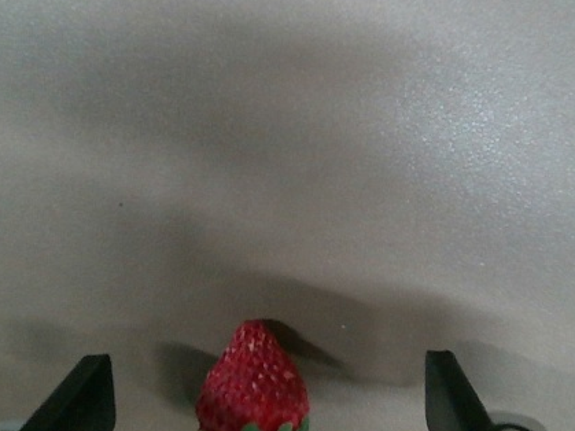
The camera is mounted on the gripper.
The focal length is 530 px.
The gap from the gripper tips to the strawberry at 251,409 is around 2.8 centimeters.
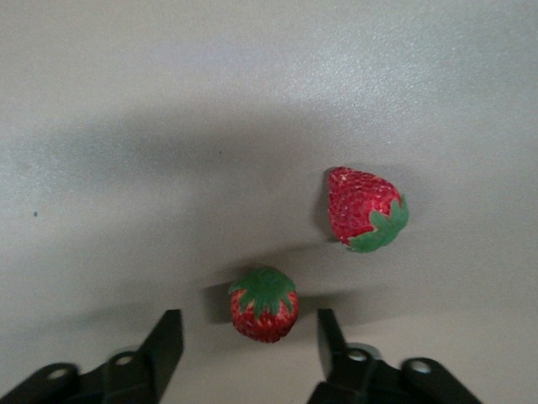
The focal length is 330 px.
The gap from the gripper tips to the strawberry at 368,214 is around 8.4 centimeters.
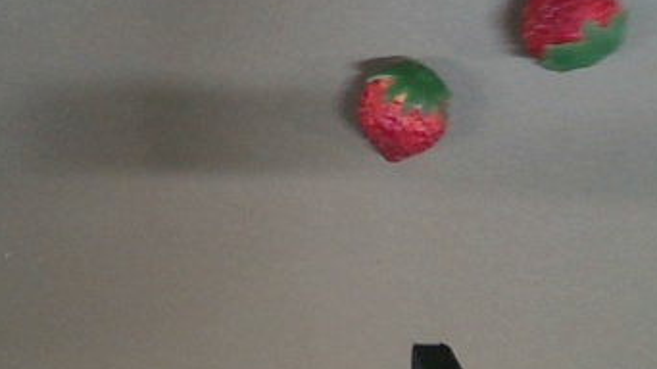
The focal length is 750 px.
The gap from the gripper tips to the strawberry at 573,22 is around 15.9 centimeters.
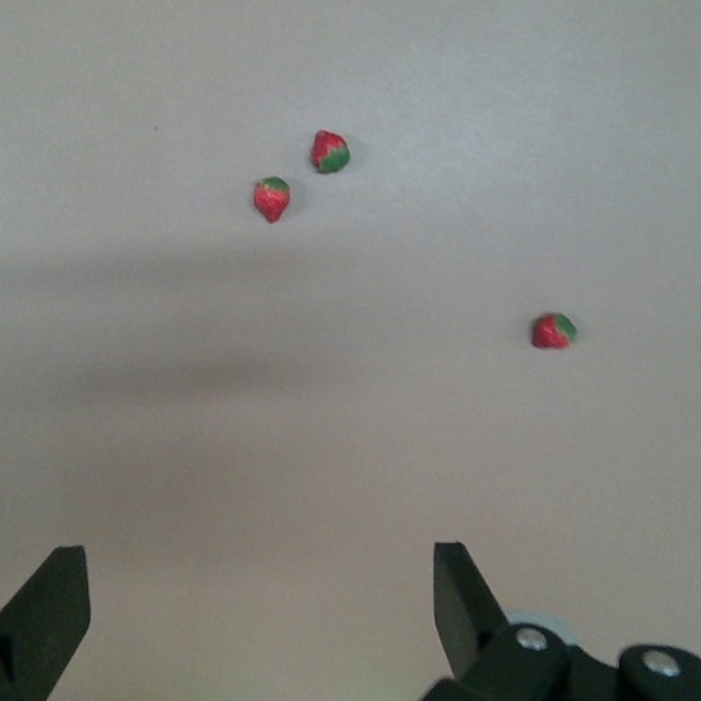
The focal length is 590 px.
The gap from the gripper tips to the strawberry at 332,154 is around 39.2 centimeters.
